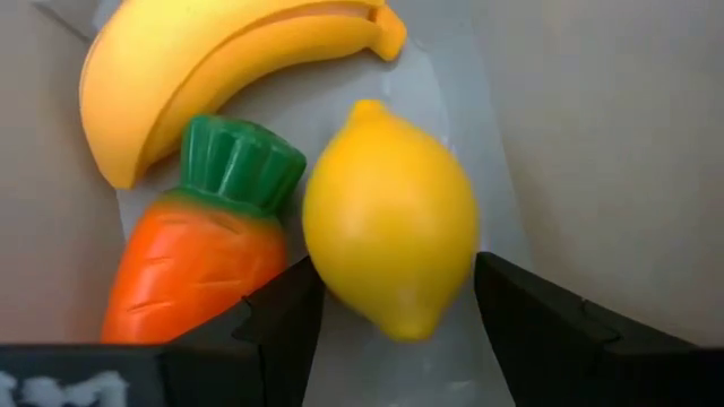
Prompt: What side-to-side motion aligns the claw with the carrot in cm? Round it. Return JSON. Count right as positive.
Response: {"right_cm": -5}

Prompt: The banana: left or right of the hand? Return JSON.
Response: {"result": "left"}

